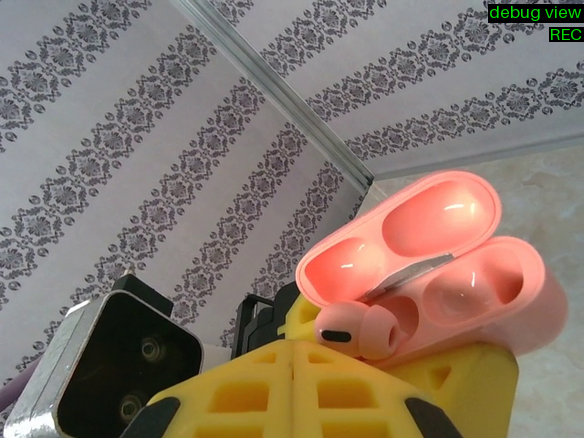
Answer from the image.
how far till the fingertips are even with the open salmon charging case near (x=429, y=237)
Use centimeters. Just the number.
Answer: 1.6
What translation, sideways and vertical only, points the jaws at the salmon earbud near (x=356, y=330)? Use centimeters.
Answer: right 1.7 / up 0.4
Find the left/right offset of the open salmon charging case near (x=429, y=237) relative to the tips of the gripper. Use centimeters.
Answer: right 3.6
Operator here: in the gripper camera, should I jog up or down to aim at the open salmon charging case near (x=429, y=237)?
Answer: up
